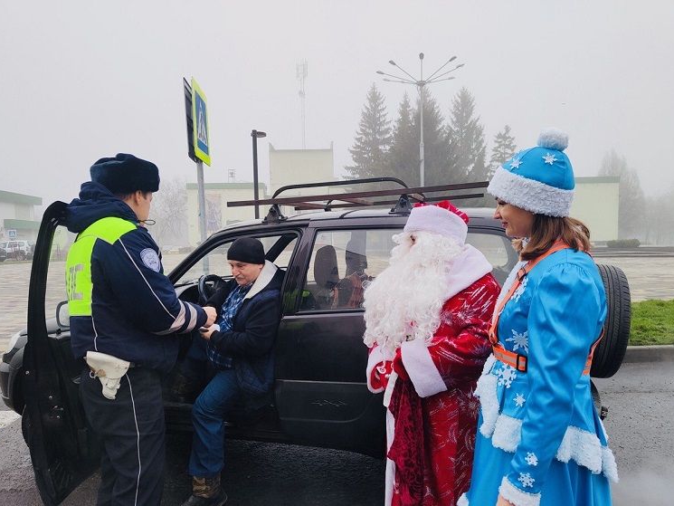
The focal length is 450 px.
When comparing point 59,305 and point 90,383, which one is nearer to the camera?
point 90,383

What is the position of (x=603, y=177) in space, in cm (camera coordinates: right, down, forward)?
(2906, -819, 4925)

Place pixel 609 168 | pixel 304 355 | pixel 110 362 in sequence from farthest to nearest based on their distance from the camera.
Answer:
pixel 609 168, pixel 304 355, pixel 110 362

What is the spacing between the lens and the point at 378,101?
5581 centimetres

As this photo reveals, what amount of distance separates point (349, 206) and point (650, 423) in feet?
11.0

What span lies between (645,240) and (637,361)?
2922 inches

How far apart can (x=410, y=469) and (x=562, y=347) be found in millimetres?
939

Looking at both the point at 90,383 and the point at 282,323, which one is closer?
the point at 90,383

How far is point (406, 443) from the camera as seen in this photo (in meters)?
1.88

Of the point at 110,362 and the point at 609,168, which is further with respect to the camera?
the point at 609,168

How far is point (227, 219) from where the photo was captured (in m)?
49.7

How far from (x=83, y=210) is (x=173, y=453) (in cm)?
239

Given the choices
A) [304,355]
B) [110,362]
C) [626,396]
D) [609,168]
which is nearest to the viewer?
[110,362]

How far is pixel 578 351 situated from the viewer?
1275 millimetres

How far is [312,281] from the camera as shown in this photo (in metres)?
2.92

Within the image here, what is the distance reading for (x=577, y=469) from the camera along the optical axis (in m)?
1.39

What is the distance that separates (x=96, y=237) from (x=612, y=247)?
4323 cm

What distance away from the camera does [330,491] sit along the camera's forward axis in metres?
3.14

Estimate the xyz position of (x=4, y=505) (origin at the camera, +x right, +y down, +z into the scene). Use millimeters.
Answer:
(-2221, 1683, 3016)

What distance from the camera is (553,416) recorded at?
126 cm

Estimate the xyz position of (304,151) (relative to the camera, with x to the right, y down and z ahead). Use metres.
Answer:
(-3.62, -11.24, 50.09)

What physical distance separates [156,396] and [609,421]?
397 cm

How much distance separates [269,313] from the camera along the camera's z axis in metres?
2.73
